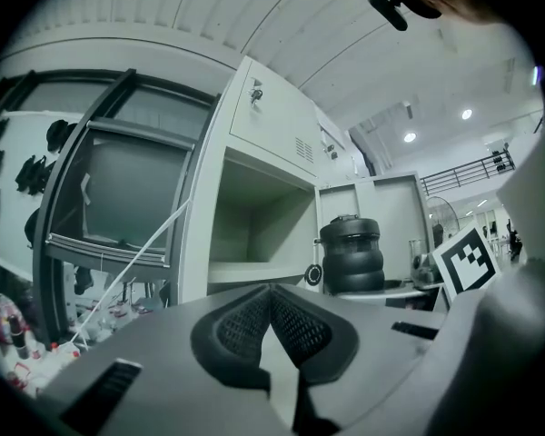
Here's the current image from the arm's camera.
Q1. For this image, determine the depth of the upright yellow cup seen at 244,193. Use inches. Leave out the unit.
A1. not in the image

Q2. Is there a bottle in view?
A2. yes

Q3. distance camera the spot at 154,190
Use inches. Leave out the unit.
A3. 29.3

